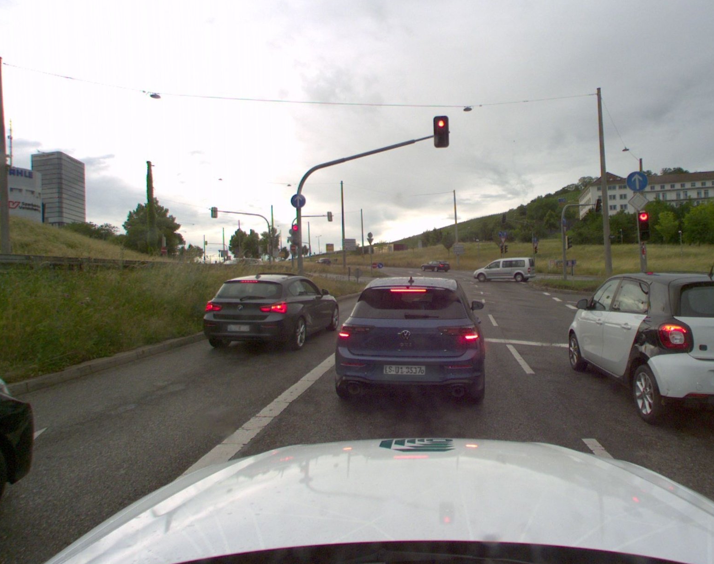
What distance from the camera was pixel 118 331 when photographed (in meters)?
8.41

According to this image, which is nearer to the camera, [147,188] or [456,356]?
[456,356]

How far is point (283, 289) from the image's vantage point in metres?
8.62

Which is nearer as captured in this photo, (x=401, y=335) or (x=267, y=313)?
(x=401, y=335)

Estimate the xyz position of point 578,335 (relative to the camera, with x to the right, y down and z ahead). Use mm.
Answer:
(3371, 804, 6436)

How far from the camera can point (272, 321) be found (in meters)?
8.25

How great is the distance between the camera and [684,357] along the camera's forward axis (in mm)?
3926

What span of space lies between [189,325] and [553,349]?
7734mm

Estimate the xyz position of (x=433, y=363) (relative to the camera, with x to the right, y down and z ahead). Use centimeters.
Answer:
(83, 85, 471)

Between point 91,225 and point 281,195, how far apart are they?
196 ft

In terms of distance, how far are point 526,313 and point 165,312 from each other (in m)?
11.0

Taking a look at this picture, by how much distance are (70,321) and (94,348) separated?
95 cm

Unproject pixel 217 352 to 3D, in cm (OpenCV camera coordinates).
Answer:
(-251, 128, 870)

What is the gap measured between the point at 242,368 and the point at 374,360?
13.3 feet

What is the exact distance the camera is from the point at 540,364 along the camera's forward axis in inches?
274

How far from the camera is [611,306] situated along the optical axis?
5.30m

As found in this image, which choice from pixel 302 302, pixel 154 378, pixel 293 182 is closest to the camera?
pixel 154 378

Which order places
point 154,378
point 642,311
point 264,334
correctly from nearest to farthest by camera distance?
point 642,311, point 154,378, point 264,334

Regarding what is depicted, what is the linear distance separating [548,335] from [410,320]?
22.2ft

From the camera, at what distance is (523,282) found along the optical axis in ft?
104

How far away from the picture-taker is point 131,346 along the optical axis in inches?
331

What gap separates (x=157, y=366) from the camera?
767 centimetres

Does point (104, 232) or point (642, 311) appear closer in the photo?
point (642, 311)
